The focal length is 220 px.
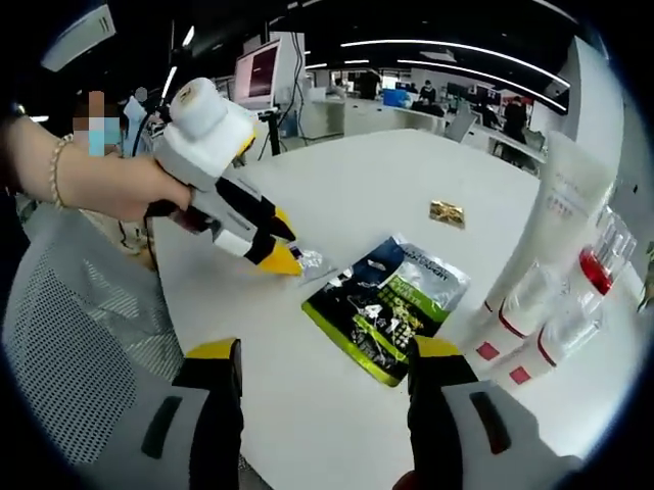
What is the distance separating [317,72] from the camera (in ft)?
13.34

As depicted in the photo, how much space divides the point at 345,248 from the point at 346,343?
0.12 metres

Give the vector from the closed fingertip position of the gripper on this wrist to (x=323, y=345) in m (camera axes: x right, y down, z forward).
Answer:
(-0.012, 0.030, 0.045)

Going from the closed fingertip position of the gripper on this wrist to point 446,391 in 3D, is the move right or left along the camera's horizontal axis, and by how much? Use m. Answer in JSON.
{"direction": "right", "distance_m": 0.029}

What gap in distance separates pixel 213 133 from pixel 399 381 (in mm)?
235

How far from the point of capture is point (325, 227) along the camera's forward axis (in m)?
0.30

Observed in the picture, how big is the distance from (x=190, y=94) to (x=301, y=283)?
0.20m

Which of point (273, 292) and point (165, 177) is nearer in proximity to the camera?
point (165, 177)

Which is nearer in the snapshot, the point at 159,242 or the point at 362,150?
the point at 159,242

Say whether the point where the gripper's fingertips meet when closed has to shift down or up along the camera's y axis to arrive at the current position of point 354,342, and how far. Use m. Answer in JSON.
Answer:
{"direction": "down", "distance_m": 0.027}

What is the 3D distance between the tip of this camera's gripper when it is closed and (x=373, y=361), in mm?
57

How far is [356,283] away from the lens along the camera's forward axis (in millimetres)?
217

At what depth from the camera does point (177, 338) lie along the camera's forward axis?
17.1 centimetres

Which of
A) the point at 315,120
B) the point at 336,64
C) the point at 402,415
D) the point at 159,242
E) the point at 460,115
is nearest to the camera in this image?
the point at 402,415

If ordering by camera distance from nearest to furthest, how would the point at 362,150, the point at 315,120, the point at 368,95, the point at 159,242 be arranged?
the point at 159,242, the point at 362,150, the point at 315,120, the point at 368,95

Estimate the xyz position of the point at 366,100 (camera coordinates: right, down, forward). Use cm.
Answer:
(66.5, -228.6, 280.0)

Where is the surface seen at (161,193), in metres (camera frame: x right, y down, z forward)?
(-0.133, -0.043, 0.138)

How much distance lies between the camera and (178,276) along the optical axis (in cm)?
23.6

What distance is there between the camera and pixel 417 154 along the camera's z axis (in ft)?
1.89

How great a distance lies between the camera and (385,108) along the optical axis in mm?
2141

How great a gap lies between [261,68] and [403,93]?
2283mm

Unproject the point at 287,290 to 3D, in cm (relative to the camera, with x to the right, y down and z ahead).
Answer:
(-3.8, 4.6, 22.0)

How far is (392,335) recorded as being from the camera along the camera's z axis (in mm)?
171

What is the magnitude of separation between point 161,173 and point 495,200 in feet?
1.87

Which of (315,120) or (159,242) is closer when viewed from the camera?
(159,242)

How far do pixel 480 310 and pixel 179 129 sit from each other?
0.29 metres

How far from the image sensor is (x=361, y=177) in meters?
0.43
